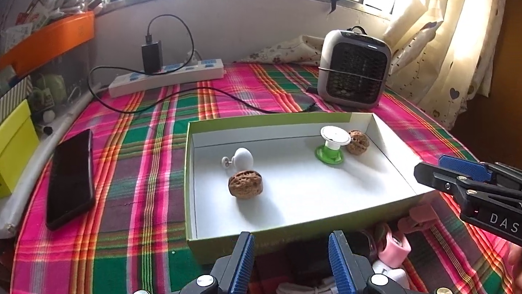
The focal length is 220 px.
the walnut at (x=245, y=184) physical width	2.8 cm.
